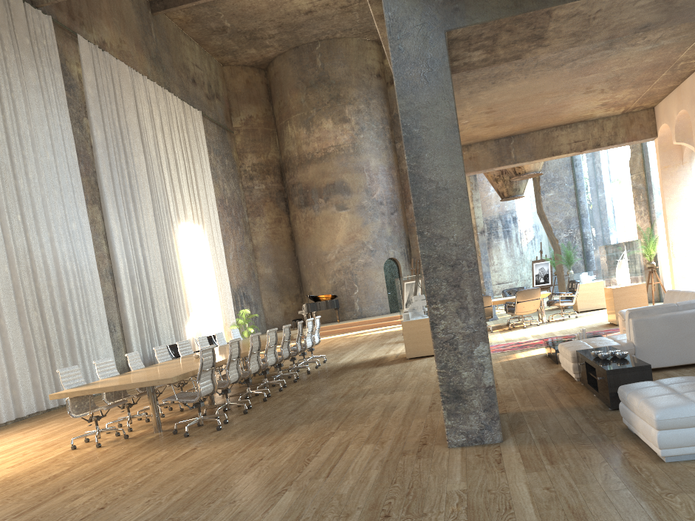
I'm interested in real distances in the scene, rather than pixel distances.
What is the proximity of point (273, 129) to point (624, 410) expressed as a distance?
25858mm

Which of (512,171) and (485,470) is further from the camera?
(512,171)

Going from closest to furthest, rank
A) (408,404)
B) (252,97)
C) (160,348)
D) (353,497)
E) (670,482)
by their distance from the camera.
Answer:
(670,482), (353,497), (408,404), (160,348), (252,97)

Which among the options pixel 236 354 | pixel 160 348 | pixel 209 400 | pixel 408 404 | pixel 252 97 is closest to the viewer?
pixel 408 404

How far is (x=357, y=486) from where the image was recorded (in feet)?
14.8

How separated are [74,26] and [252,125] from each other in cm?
1187

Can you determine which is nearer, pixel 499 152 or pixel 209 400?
pixel 209 400

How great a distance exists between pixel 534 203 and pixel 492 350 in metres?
16.4

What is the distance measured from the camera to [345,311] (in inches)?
1056

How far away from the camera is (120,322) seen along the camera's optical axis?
52.7 feet

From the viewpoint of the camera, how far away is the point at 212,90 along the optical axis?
26.3 metres

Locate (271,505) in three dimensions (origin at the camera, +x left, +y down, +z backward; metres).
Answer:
(0.53, 1.71, -4.37)

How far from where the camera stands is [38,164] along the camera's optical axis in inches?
544

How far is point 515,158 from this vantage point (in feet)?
41.6

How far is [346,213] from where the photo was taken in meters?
26.9

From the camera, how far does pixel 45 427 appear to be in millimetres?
10344

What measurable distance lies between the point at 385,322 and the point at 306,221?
246 inches

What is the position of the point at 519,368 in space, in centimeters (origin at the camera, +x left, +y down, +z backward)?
(-238, 149, -889)

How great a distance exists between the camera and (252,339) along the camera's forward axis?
9593 mm

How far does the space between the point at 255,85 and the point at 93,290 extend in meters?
16.2

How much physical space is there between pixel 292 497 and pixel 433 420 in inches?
89.2

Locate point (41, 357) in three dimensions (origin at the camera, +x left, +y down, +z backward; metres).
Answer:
(6.04, 1.91, -12.60)

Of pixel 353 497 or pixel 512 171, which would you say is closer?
pixel 353 497
